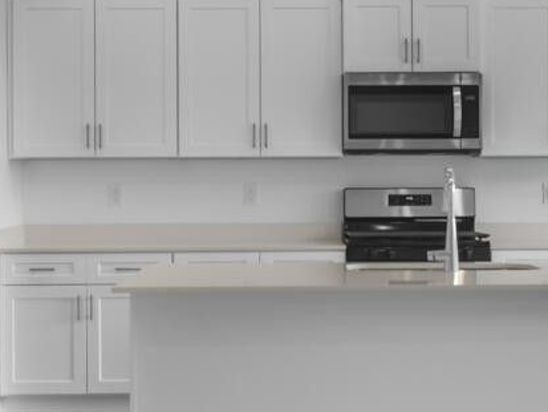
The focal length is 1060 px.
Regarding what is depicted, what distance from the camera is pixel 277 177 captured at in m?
5.81

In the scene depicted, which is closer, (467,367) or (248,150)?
(467,367)

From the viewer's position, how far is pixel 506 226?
18.9 feet

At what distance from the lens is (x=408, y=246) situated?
212 inches

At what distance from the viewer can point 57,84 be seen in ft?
18.1

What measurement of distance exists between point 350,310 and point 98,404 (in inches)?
93.9

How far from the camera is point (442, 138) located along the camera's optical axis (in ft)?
17.7

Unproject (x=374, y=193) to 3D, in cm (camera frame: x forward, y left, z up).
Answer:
(568, -54, 7)

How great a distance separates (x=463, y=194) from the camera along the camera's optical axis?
5.67m

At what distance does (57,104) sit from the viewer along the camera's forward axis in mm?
5530

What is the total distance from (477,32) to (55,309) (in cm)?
254

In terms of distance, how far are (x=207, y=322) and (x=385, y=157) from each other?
2.59 metres

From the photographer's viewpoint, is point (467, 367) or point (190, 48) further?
point (190, 48)

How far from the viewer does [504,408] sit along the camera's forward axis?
3378mm

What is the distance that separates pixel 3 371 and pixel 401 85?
8.00 ft

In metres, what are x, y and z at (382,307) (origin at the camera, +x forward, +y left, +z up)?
(3.38, -0.35, -0.32)

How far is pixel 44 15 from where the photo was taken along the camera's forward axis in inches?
217

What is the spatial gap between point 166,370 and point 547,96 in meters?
2.92

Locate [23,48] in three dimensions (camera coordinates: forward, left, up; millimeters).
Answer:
(5522, 1290, 811)

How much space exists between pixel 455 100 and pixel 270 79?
3.16 ft

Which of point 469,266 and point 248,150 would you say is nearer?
point 469,266
